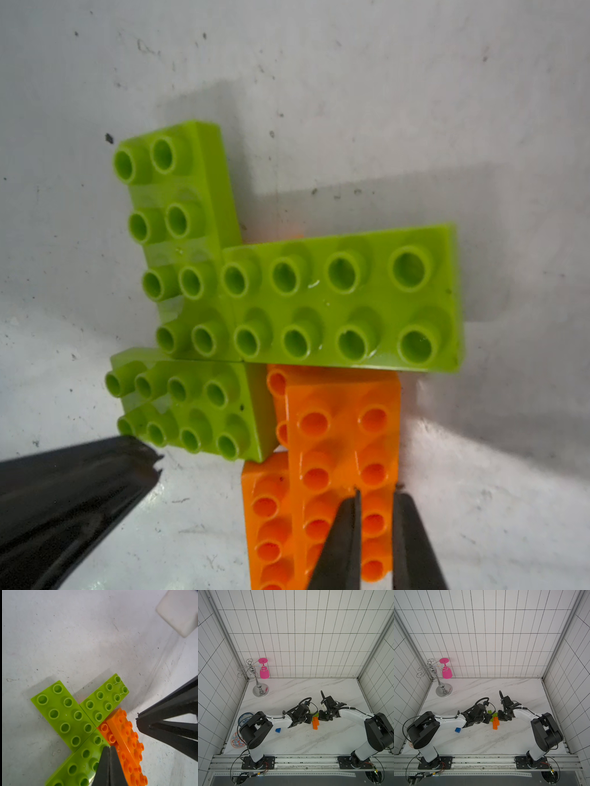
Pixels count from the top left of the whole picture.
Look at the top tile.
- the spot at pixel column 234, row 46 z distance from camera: 119 mm
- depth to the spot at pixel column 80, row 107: 165 mm
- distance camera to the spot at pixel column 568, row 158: 75 mm
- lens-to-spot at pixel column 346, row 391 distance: 105 mm
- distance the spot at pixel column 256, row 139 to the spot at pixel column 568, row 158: 87 mm
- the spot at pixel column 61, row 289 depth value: 202 mm
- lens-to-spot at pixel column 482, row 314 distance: 94 mm
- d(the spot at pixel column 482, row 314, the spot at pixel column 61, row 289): 186 mm
